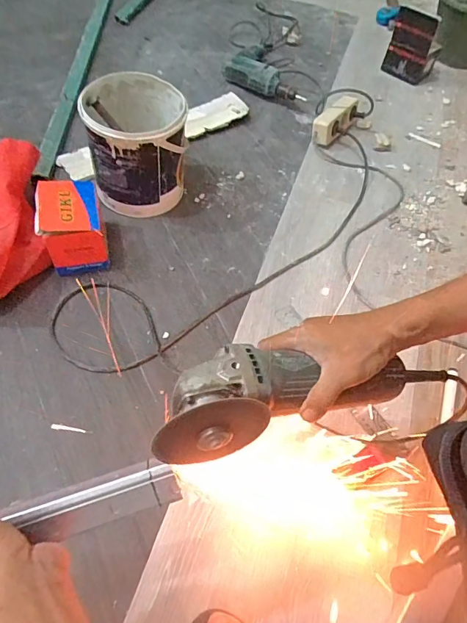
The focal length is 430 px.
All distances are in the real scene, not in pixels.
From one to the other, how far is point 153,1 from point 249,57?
447mm

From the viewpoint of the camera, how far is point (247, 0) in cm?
140.0

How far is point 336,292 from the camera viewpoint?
77.7 centimetres

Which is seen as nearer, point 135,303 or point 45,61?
point 135,303

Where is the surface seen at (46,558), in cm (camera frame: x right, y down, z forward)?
(-13.5, 17.8, 30.9)

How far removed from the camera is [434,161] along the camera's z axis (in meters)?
1.023

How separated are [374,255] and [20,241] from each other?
64.6 cm

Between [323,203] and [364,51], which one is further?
[364,51]

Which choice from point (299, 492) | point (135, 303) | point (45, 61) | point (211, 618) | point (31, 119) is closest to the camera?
point (211, 618)

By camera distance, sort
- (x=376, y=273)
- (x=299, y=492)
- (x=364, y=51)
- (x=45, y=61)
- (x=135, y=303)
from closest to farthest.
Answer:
(x=299, y=492)
(x=135, y=303)
(x=376, y=273)
(x=45, y=61)
(x=364, y=51)

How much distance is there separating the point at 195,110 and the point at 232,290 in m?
0.499

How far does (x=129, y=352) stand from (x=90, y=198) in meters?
0.271

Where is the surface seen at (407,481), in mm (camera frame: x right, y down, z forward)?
(232, 227, 573)

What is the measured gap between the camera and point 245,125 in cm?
105.6

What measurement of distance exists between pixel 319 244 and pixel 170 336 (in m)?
0.355

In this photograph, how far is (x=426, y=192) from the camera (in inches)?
37.59

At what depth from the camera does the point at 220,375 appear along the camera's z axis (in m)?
0.364

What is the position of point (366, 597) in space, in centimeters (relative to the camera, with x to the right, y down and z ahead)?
(16.0, 34.6, 51.9)

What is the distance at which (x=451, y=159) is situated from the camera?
103.0 centimetres

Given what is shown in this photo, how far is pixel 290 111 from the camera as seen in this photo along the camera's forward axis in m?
1.081

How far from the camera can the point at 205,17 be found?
1.334 metres

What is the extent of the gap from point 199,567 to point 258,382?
316 mm

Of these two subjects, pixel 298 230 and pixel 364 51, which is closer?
pixel 298 230
